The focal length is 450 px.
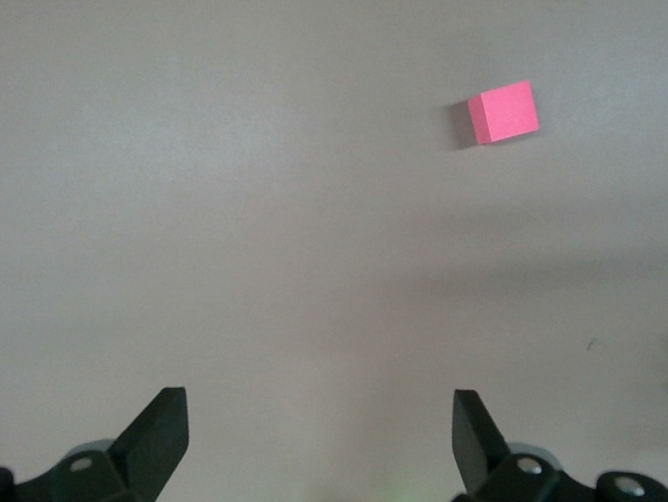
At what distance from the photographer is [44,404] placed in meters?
0.679

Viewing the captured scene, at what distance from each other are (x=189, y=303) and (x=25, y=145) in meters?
0.302

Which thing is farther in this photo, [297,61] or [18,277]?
[18,277]

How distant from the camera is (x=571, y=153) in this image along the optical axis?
58.4 centimetres

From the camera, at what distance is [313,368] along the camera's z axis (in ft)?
2.145

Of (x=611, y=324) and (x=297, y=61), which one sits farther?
(x=611, y=324)

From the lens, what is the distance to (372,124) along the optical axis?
1.926ft

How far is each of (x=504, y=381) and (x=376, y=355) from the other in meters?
0.191

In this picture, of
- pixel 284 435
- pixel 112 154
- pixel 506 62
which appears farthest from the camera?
pixel 284 435

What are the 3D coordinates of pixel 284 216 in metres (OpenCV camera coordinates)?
(-0.067, -0.047, 0.614)

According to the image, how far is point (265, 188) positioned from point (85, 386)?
398 millimetres

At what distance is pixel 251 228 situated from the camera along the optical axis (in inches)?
24.37

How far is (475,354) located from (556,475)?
57.0cm

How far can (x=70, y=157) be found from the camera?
610 millimetres

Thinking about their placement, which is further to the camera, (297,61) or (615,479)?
(297,61)

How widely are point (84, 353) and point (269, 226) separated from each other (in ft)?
1.086

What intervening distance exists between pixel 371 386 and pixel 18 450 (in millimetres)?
543

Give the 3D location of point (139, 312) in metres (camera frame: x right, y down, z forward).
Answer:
(-0.276, 0.087, 0.647)

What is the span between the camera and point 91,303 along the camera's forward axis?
2.123 feet

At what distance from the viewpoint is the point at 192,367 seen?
2.165 ft

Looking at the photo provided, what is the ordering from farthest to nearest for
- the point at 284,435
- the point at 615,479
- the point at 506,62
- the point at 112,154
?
the point at 284,435 > the point at 112,154 > the point at 506,62 > the point at 615,479

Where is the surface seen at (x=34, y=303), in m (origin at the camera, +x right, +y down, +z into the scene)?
(-0.425, 0.074, 0.650)

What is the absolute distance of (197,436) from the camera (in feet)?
2.234
